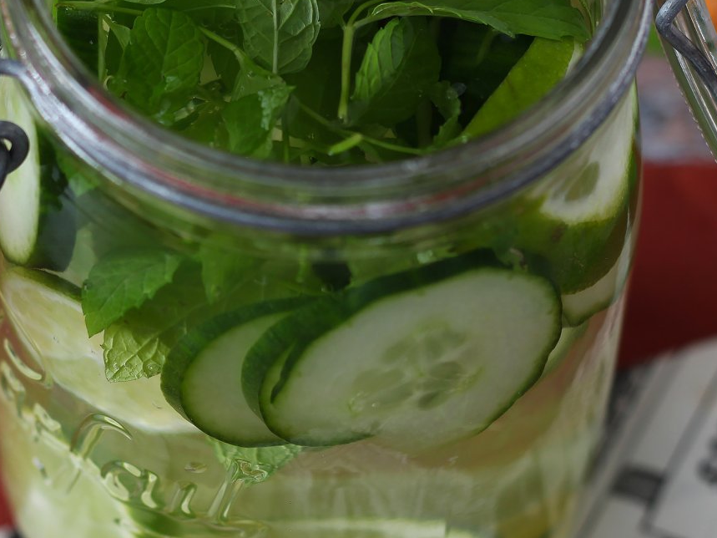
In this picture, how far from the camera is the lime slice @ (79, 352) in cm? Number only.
29.4
